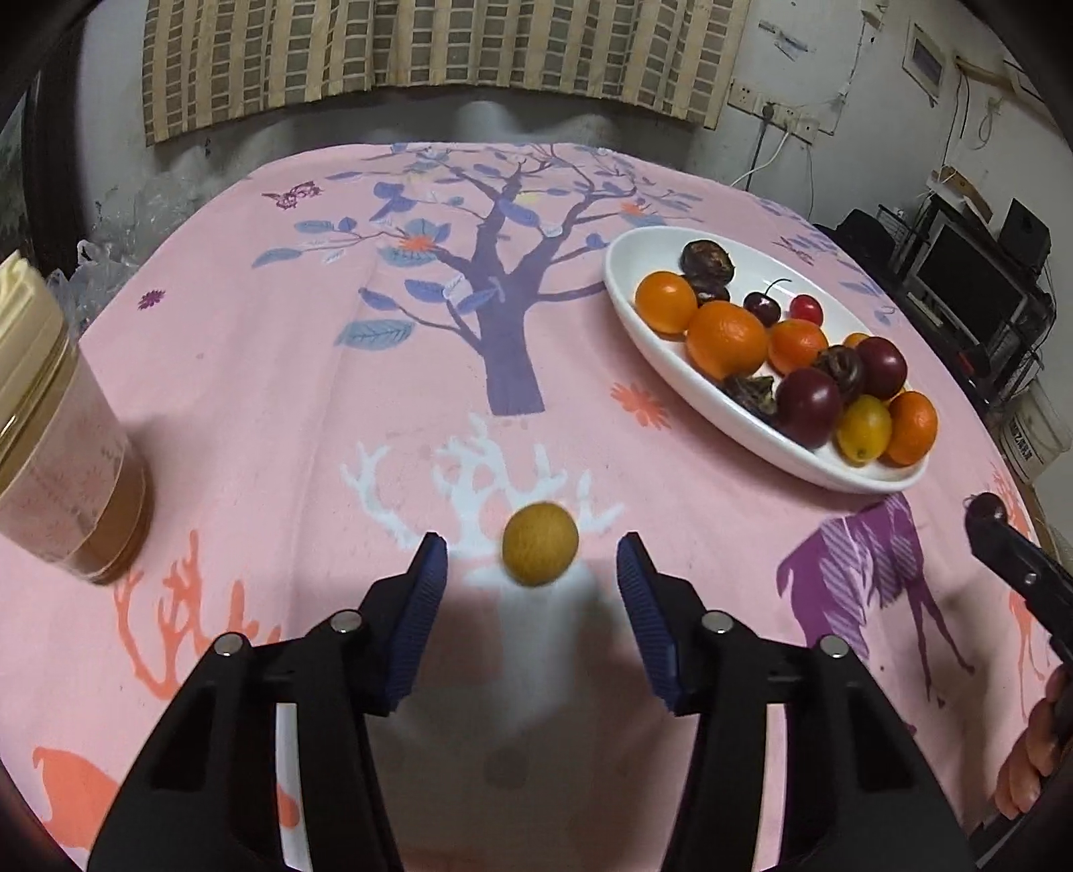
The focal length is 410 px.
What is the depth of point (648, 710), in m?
0.111
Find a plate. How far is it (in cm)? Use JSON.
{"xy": [644, 249], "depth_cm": 26.5}
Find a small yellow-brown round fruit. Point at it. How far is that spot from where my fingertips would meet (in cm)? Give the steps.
Where the fingertips would meet: pixel (530, 549), depth ≈ 13.1 cm
Small yellow-brown round fruit: pixel (540, 554), depth ≈ 12.6 cm
Ahead = object depth − fingertip depth = 12.6 − 13.1 = -0.5 cm
Right of the fingertips ≈ 0.3 cm
Down from the fingertips ≈ 0.1 cm
Total distance = √(ahead² + right² + down²) = √((-0.5)² + 0.3² + 0.1²) = 0.6 cm
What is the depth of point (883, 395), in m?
0.173
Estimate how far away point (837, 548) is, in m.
0.155
